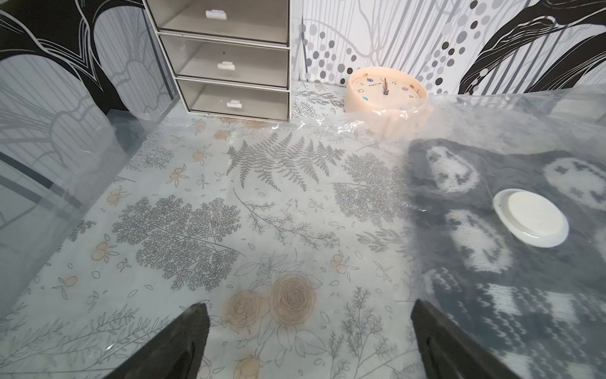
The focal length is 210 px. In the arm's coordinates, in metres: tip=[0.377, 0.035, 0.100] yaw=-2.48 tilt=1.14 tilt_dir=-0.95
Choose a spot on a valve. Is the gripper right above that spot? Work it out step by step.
Valve: pixel (531, 219)
Going straight down, the gripper lands at: (298, 338)
Error right in the picture ~ 0.254 m
Error up in the picture ~ 0.101 m
Picture right, in the arm's axes = (cos(yaw), sin(yaw)) = (cos(-2.48), sin(-2.48)) = (-0.789, -0.614)
Picture up, in the arm's axes = (-sin(yaw), cos(yaw)) = (0.614, -0.789)
Move = error right * picture right + error up * picture up = 0.254 * (-0.789, -0.614) + 0.101 * (0.614, -0.789) = (-0.138, -0.236) m
Target = tip + move = (0.377, 0.035) + (-0.138, -0.236) = (0.239, -0.201) m
Length of the move = sqrt((-0.138)**2 + (-0.236)**2) = 0.273 m
Lined up (within 0.02 m)? 0.273 >= 0.02, so no
